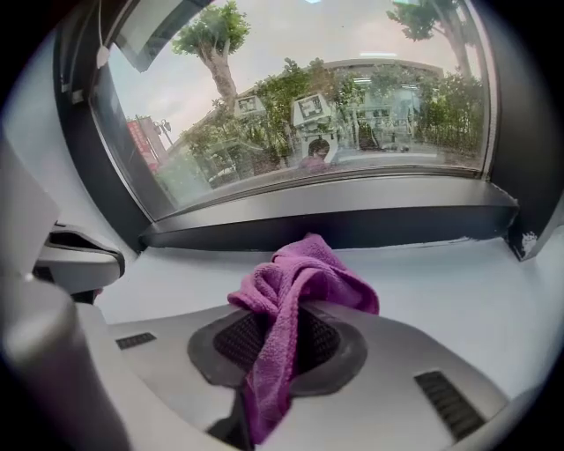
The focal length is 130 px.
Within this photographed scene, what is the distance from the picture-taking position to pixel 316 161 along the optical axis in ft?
0.55

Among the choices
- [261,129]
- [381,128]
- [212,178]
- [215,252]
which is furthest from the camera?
[212,178]

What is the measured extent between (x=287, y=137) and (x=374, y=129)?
0.11m

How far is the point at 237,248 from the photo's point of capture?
17.7 cm

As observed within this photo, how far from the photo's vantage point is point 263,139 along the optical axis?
0.17 m

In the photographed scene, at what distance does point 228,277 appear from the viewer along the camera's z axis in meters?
0.15

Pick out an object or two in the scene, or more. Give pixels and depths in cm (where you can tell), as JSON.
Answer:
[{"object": "crumpled purple terry cloth", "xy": [304, 269], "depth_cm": 9.5}, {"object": "flat white sill", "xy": [458, 292]}]

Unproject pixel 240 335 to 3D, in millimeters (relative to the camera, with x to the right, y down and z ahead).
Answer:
(-26, 64, 66)

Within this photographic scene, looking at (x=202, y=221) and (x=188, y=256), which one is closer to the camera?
(x=202, y=221)

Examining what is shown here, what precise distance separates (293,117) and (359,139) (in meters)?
0.09

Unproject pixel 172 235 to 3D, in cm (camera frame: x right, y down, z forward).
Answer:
(-22.2, 1.3, 22.4)

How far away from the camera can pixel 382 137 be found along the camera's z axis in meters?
0.12

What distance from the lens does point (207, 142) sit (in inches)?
7.84

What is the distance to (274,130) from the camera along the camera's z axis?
0.16m

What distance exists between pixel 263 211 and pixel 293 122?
0.411 ft

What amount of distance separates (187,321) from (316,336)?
76 mm

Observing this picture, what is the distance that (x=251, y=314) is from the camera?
0.08m

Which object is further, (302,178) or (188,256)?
(188,256)
